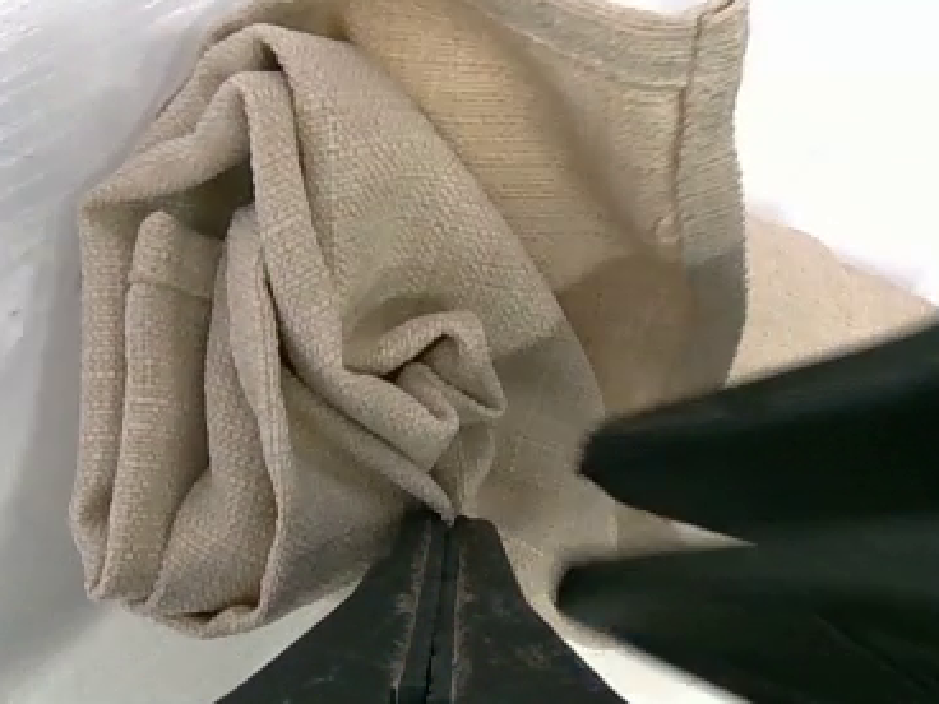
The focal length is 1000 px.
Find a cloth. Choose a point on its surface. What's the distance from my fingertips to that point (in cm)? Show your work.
Where the fingertips would meet: at (450, 531), depth ≈ 14.9 cm
Cloth: at (422, 230), depth ≈ 13.6 cm
Ahead = object depth − fingertip depth = 13.6 − 14.9 = -1.3 cm
Right of the fingertips ≈ -0.3 cm
Down from the fingertips ≈ -4.2 cm
Total distance = √(ahead² + right² + down²) = √((-1.3)² + (-0.3)² + (-4.2)²) = 4.4 cm
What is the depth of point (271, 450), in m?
0.128
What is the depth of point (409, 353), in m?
0.139
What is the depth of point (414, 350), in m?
0.139
